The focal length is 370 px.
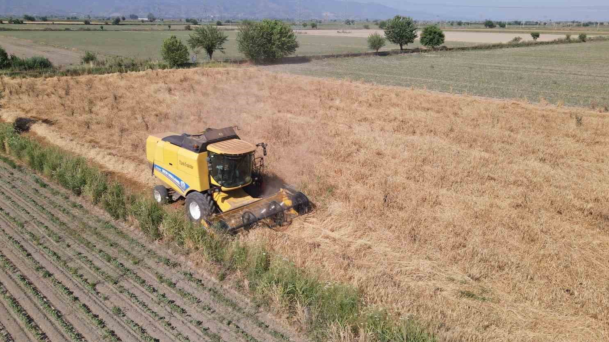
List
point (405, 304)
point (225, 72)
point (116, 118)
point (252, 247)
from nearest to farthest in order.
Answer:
1. point (405, 304)
2. point (252, 247)
3. point (116, 118)
4. point (225, 72)

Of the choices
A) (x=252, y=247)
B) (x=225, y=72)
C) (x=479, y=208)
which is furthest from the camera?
(x=225, y=72)

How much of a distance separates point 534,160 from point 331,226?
32.8 feet

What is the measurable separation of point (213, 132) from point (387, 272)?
18.8 ft

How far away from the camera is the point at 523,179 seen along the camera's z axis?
42.9ft

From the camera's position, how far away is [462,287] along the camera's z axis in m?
7.81

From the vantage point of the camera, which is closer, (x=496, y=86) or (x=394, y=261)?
(x=394, y=261)

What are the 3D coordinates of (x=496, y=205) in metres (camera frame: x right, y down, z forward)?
(5.74, 1.03, 11.34)

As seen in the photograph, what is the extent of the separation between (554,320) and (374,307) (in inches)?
134

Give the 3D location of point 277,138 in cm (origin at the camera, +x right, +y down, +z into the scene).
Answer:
(-123, -149, 1719)

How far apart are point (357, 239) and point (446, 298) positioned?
265 cm

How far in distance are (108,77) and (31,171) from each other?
21814 mm

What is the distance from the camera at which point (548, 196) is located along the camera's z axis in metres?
11.8

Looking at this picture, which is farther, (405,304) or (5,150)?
(5,150)

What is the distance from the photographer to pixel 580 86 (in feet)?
110

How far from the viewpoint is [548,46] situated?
74653mm

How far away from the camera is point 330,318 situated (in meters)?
6.49

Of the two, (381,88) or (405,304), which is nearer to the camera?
(405,304)

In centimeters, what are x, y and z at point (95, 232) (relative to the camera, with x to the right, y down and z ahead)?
(-534, 157, 944)

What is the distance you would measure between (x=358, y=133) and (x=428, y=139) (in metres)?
3.23

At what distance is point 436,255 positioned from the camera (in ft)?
29.0

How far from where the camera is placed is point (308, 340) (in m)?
6.33

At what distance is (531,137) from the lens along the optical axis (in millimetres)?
17767
